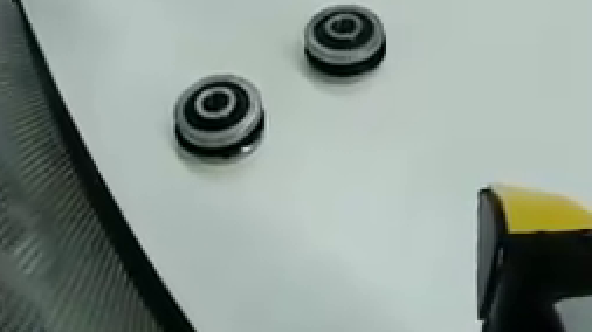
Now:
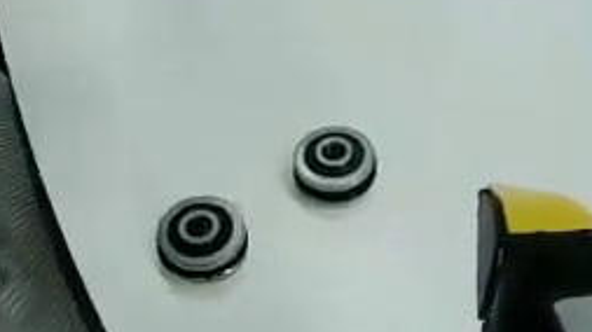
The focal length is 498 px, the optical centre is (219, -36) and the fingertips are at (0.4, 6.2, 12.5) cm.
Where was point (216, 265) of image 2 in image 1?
[233, 140]
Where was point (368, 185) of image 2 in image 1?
[379, 60]
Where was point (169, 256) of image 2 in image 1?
[186, 134]
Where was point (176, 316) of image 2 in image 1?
[197, 203]
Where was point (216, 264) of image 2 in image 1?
[234, 140]
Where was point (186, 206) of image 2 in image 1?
[201, 85]
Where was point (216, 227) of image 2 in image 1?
[232, 103]
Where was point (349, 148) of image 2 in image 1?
[359, 23]
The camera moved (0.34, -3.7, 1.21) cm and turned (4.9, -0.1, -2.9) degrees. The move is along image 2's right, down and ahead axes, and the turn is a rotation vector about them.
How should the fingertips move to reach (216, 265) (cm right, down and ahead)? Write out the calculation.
Match in image 1: (233, 140)
Lens distortion: too large to triangulate
Estimated depth ≈ 19.2 cm
Right of the camera ≈ -0.2 cm
Down from the camera ≈ 13.4 cm
Offset = (right, down, depth) - fingertips = (-0.2, 13.4, 19.2) - (0.4, 6.2, 12.5) = (-0.6, 7.2, 6.7) cm
Is that point where the fingertips would close? no
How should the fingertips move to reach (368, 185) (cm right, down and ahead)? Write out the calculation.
Match in image 1: (379, 60)
Lens distortion: too large to triangulate
Estimated depth ≈ 22.4 cm
Right of the camera ≈ 7.4 cm
Down from the camera ≈ 11.1 cm
Offset = (right, down, depth) - fingertips = (7.4, 11.1, 22.4) - (0.4, 6.2, 12.5) = (7.0, 4.9, 9.9) cm
Is that point where the fingertips would close? no
